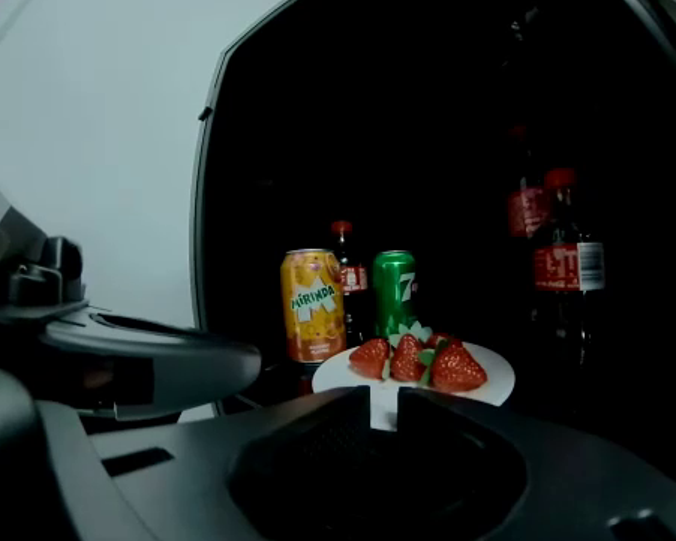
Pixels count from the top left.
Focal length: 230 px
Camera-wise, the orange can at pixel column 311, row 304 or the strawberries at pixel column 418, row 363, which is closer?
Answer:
strawberries
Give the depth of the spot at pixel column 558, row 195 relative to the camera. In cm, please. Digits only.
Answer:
11.5
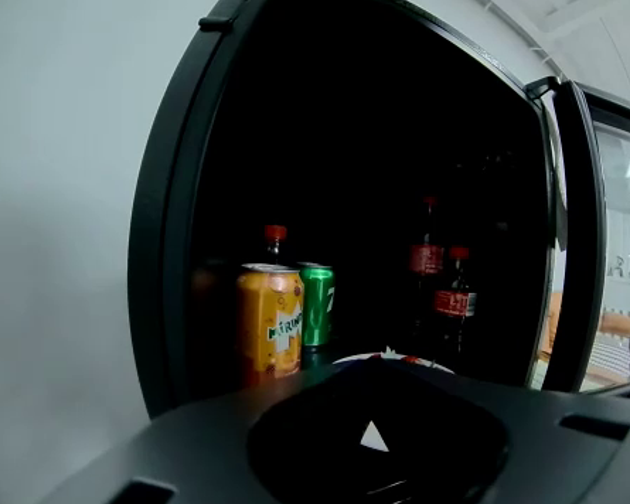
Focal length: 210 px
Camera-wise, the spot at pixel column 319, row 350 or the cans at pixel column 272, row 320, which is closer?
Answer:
cans at pixel column 272, row 320
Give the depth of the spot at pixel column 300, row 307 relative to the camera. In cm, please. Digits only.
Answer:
18.9
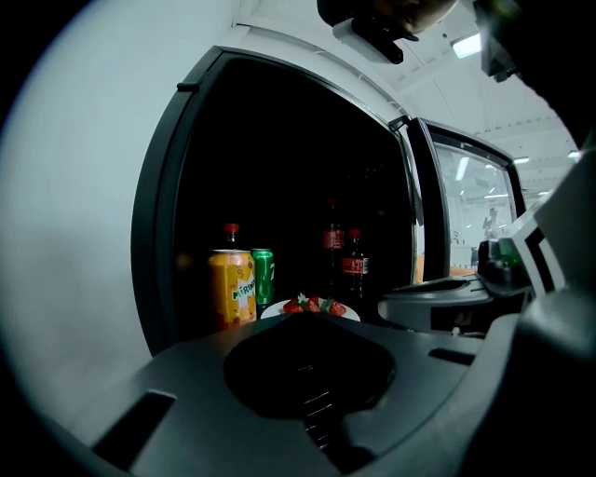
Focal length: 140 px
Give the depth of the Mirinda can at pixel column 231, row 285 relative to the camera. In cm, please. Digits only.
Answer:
14.4
